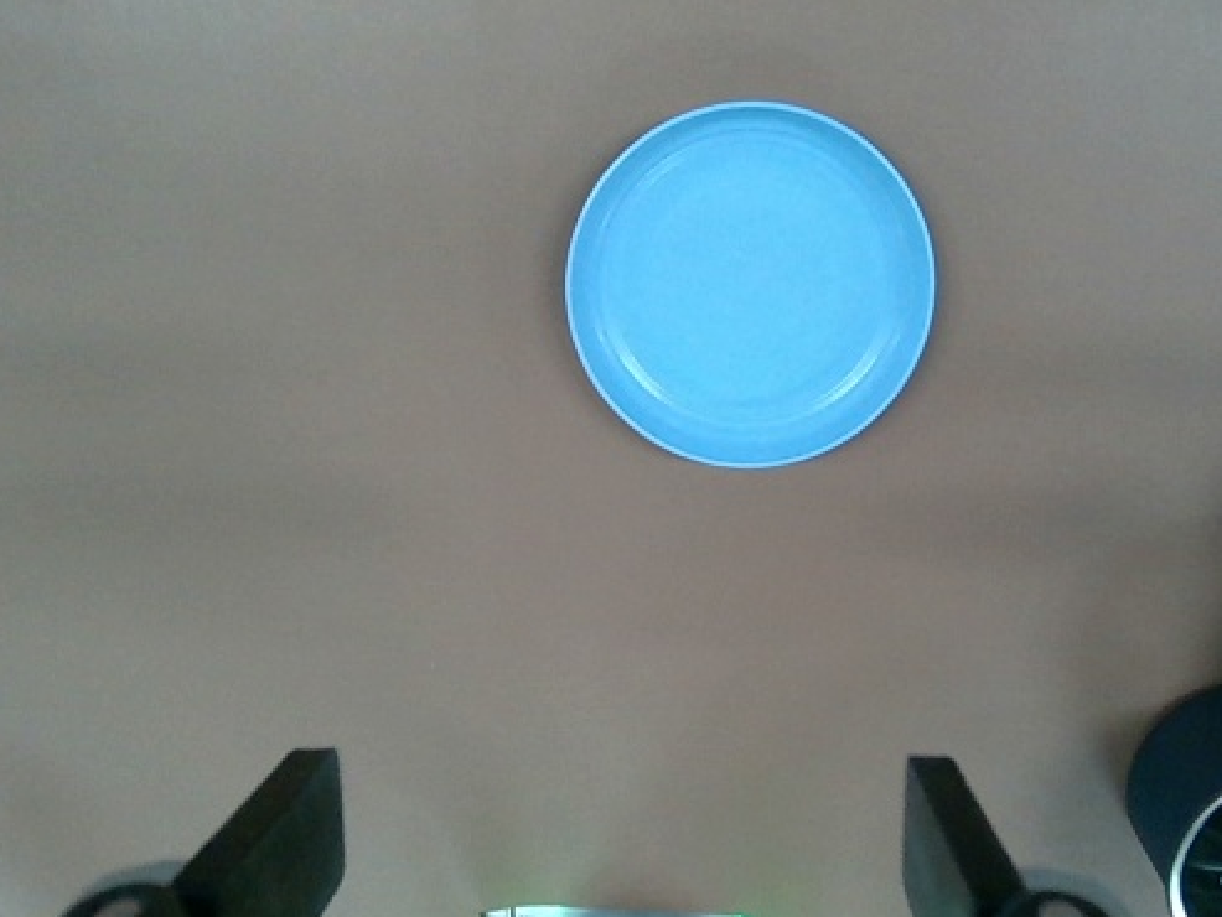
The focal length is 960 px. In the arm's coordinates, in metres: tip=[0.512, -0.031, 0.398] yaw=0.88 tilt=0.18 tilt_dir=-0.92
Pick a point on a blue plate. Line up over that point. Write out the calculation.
Blue plate: at (752, 271)
Where the gripper would land: (696, 337)
Gap right in the picture ≈ 0.030 m
Gap up in the picture ≈ 0.037 m
Picture right, in the arm's axes = (cos(yaw), sin(yaw)) = (cos(0.88), sin(0.88)) = (0.637, 0.771)
Picture up, in the arm's axes = (-sin(yaw), cos(yaw)) = (-0.771, 0.637)
Move = gap right · picture right + gap up · picture up = 0.030 · (0.637, 0.771) + 0.037 · (-0.771, 0.637) = (-0.009, 0.047) m
Goal = tip + move = (0.512, -0.031) + (-0.009, 0.047) = (0.503, 0.016) m
Distance to move = √((-0.009)² + 0.047²) = 0.048 m
Already lined up (within 0.02 m)? 0.048 ≥ 0.02, so no
